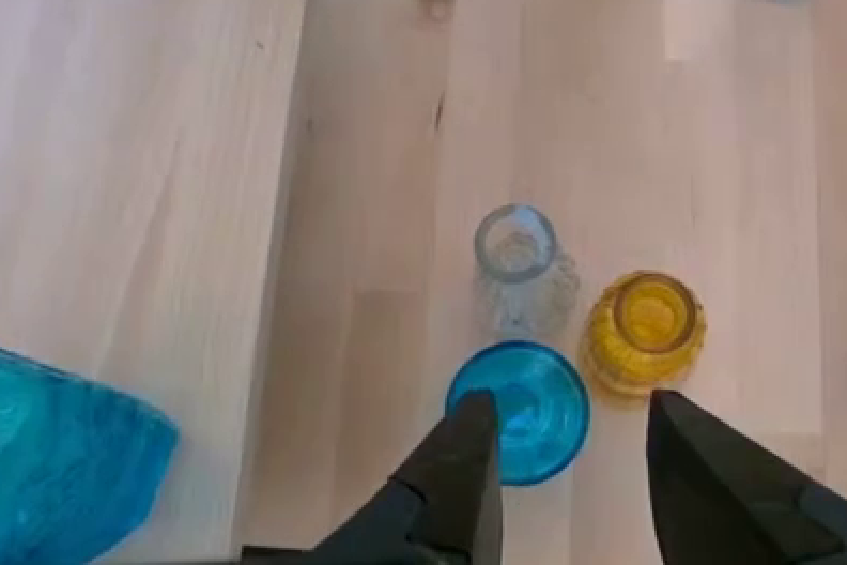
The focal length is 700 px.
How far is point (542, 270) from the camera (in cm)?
31.8
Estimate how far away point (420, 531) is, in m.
0.066
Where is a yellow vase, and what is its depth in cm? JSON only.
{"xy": [647, 322], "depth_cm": 31.4}
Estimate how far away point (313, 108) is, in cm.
47.5
